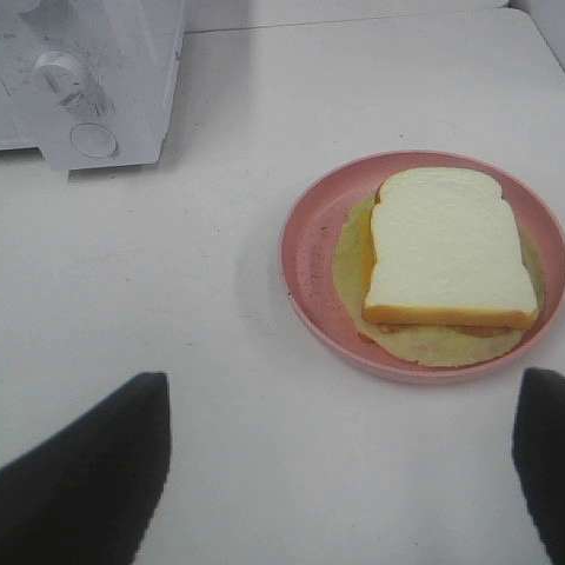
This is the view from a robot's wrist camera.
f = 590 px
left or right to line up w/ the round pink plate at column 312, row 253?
left
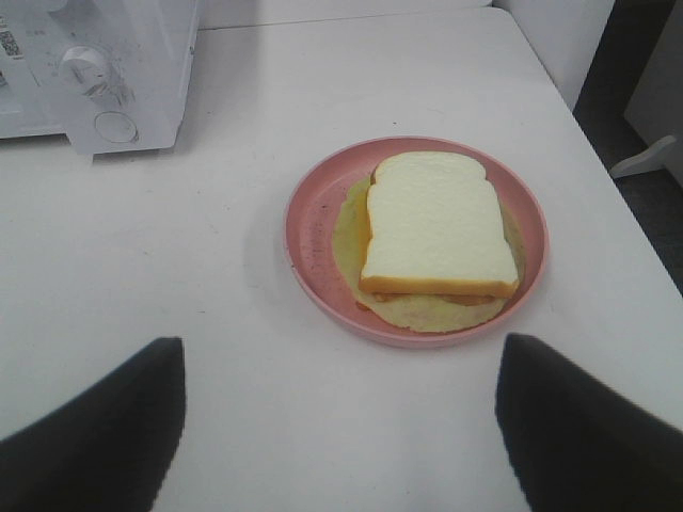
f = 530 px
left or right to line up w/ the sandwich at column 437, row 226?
right
